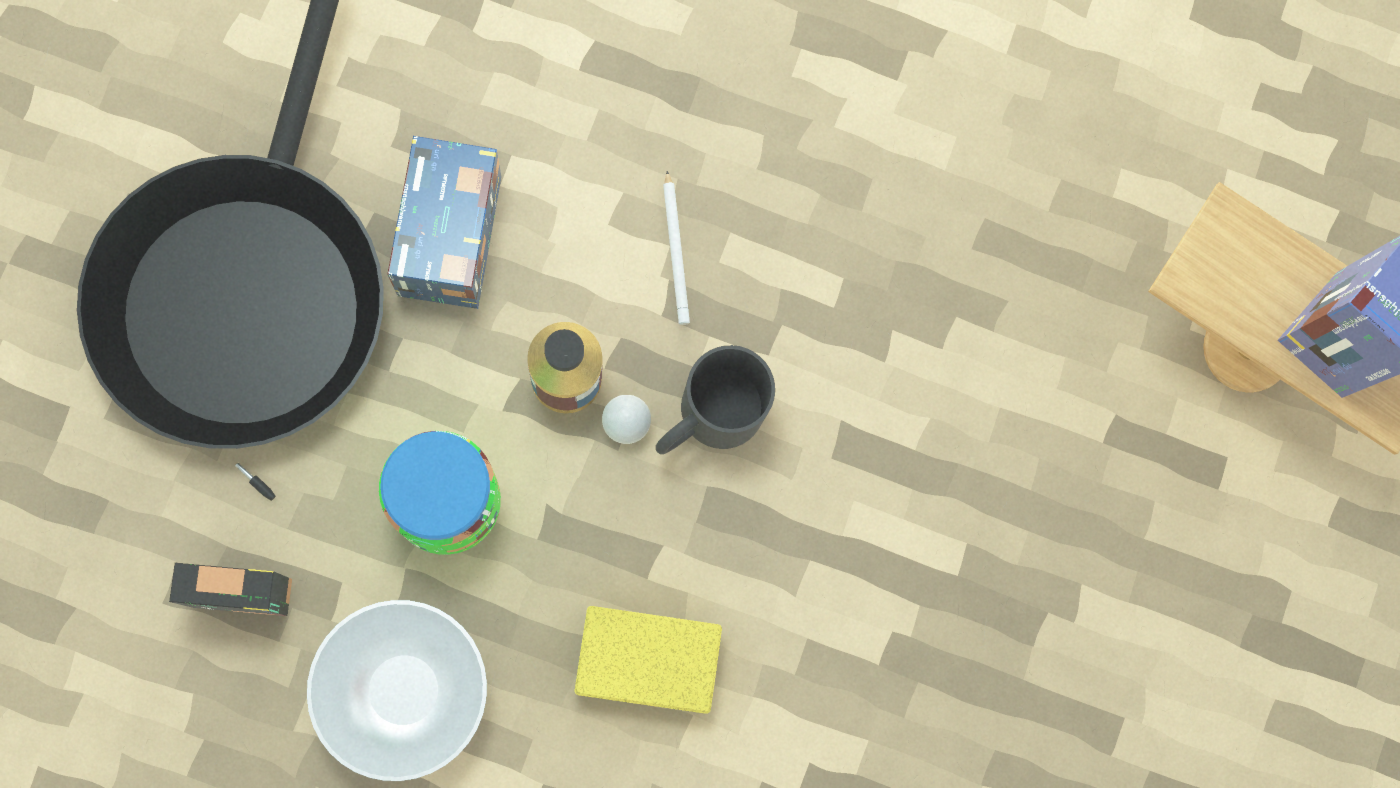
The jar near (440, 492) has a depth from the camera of 1.3 metres.
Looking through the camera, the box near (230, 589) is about 1.3 metres away.
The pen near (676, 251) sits 1.4 metres from the camera.
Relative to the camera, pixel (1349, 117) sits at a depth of 1.5 metres.
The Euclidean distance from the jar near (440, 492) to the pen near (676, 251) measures 0.3 metres.
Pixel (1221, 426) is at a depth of 1.4 metres.
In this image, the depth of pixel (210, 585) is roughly 1.3 metres.
